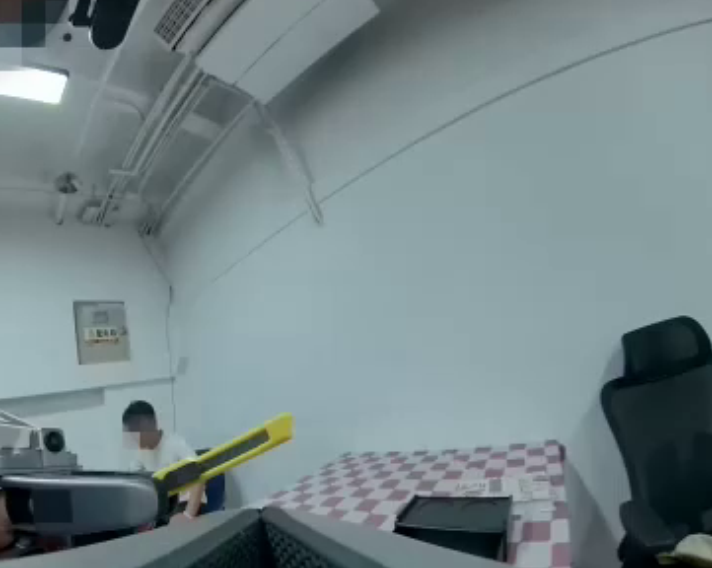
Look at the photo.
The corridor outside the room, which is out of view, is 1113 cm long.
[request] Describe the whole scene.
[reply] This is a wide-angle view of a room with pale walls, pipes along the ceiling and a lit ceiling light. A yellow and grey tool is held up near a table with a checkered cloth, and a black office chair stands on the right. A person with dark hair and a white top is in the background on the left.
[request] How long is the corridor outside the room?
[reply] The corridor outside the room is 1113 cm long.
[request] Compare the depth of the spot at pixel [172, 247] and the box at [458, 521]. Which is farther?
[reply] spot at pixel [172, 247]
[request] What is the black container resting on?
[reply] The black container is on the table with the checkered cloth.
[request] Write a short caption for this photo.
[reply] Yellow-handled tool in a white-walled room
